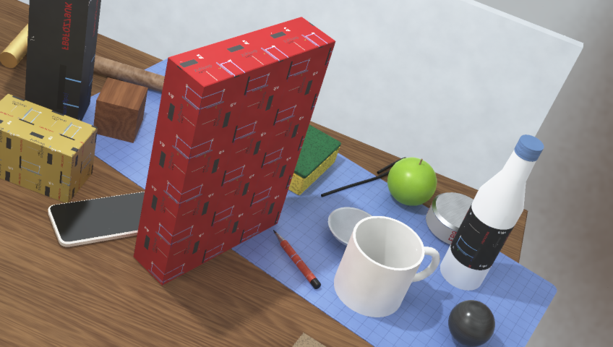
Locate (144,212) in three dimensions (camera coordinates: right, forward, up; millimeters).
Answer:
(-185, 946, -44)

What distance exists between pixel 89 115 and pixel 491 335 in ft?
2.06

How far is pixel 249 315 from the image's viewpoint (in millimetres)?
976

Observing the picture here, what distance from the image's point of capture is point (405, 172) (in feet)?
3.83

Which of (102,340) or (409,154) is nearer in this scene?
(102,340)

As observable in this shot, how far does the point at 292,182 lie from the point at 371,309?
0.755 ft

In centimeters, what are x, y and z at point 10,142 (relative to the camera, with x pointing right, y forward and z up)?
(-35.8, 100.1, 3.8)

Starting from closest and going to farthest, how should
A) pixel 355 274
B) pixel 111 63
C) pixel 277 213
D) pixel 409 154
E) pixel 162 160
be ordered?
pixel 162 160 < pixel 355 274 < pixel 277 213 < pixel 111 63 < pixel 409 154

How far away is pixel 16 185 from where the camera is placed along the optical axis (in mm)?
1040

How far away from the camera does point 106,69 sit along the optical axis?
1.24 metres

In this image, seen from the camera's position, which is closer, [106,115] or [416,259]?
[416,259]

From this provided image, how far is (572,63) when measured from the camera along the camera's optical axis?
58.49 inches

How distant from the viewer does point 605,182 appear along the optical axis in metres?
2.63

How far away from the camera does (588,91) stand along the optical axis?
3.07 metres

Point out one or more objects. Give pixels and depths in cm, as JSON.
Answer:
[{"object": "cube", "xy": [120, 110], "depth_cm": 112.3}]

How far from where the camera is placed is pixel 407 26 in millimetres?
1546

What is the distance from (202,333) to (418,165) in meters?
0.41

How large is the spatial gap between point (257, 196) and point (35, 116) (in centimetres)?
29.4
